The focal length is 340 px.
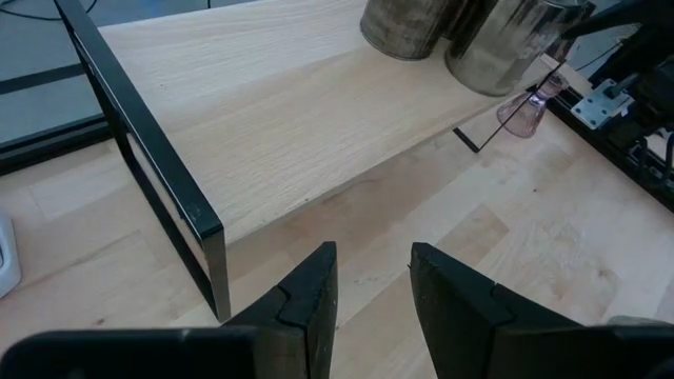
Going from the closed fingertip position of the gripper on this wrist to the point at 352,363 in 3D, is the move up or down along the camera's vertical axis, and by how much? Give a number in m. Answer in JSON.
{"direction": "down", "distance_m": 0.135}

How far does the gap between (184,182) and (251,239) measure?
5.4 centimetres

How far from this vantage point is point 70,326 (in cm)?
27.0

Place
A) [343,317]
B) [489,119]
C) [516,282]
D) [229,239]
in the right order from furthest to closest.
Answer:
[489,119] > [516,282] > [343,317] > [229,239]

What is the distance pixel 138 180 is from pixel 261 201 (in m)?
0.213

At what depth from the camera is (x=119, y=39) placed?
0.243 metres

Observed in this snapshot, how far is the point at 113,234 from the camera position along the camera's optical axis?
31.5 cm

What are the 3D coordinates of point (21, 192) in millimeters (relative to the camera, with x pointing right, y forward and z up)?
(-297, 314, 1)

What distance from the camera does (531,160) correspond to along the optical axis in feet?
1.690

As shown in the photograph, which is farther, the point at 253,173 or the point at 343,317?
the point at 343,317

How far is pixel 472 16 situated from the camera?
0.285 metres

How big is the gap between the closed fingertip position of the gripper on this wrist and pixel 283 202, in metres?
0.110

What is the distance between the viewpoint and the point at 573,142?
565 millimetres

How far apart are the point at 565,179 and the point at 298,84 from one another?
1.479 feet

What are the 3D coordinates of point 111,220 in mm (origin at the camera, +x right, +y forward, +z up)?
(-217, 321, -26)

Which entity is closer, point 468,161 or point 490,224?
point 490,224

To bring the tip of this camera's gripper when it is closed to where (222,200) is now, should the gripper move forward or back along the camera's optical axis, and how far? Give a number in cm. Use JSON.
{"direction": "forward", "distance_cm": 9.0}

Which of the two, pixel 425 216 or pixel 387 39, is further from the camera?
pixel 425 216

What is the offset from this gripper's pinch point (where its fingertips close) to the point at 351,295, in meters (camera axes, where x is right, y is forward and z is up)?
(0.001, 0.230, -0.082)

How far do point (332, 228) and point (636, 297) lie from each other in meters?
0.397

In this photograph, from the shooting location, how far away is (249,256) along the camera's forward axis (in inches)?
13.20

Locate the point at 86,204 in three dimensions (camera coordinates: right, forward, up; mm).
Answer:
(-242, 323, -11)

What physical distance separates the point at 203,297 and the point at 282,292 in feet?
0.879

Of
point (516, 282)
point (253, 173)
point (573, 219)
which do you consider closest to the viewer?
point (253, 173)

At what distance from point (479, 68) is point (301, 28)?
0.164m

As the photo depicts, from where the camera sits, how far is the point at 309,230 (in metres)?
0.366

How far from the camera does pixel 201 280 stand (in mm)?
309
